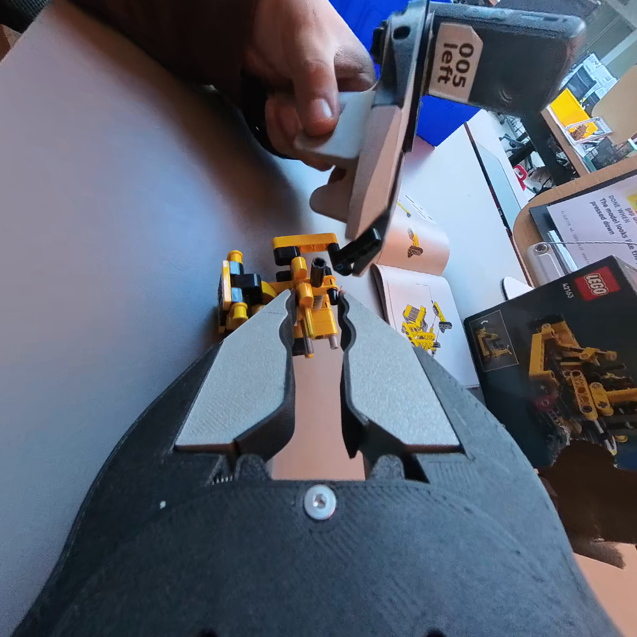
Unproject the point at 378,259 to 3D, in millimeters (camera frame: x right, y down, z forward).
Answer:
(55, -54, 247)

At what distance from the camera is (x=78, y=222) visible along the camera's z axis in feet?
0.458

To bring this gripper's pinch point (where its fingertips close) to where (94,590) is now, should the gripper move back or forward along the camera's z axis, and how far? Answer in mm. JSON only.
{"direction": "back", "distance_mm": 113}

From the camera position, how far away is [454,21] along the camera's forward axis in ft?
0.538

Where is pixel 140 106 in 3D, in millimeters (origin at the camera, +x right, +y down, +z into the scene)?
(-124, -147, 186)

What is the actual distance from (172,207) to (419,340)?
214 millimetres

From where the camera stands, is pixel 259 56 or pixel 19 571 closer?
pixel 19 571

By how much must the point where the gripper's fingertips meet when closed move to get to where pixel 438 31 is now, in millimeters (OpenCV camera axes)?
(77, -169, 18)

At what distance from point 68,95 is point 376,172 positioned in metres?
0.195

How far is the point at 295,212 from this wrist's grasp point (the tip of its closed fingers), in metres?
0.104

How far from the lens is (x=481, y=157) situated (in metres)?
0.551

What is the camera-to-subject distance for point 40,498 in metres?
0.099

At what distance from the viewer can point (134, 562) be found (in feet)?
0.139

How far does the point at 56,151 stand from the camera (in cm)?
14.7

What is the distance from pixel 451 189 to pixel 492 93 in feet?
0.816

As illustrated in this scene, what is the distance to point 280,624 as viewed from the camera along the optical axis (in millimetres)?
37

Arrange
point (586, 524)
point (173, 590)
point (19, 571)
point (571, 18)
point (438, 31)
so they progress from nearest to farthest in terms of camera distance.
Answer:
point (173, 590), point (19, 571), point (571, 18), point (438, 31), point (586, 524)

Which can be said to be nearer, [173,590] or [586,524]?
[173,590]

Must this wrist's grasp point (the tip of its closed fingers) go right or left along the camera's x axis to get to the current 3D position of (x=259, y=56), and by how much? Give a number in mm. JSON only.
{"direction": "left", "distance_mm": 39}

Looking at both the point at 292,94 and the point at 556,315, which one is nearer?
the point at 292,94

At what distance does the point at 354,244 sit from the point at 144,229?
122 mm

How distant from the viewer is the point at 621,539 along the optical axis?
0.166 m

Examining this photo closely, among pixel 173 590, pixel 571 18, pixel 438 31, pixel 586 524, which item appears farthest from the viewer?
pixel 586 524

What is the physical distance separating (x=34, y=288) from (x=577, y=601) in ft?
0.640

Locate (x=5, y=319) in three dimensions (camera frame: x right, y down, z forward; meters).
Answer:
(-0.132, 0.000, 0.112)

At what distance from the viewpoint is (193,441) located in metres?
0.064
